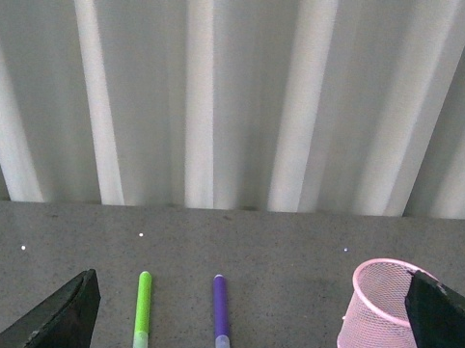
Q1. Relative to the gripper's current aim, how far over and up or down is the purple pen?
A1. 0 mm left, then 263 mm down

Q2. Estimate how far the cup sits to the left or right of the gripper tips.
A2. 144 mm right

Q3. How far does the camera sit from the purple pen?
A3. 438 mm

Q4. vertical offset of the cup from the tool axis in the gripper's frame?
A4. 194 mm down

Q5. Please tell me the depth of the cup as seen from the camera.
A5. 344 mm

